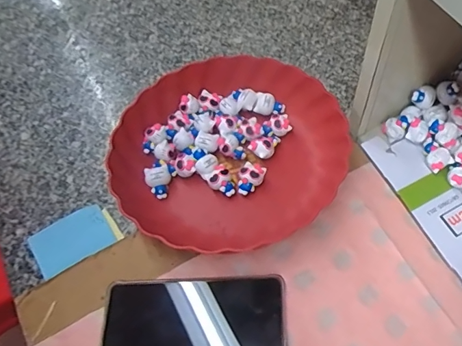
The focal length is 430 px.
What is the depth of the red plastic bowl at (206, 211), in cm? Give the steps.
Endpoints: (107, 151), (351, 151)
Real size ≈ 27.0 cm
Size in the image = 351 - 107 = 244 px
Distance = focal length · real size / size in the image = 430 · 27.0 / 244 = 47.6 cm
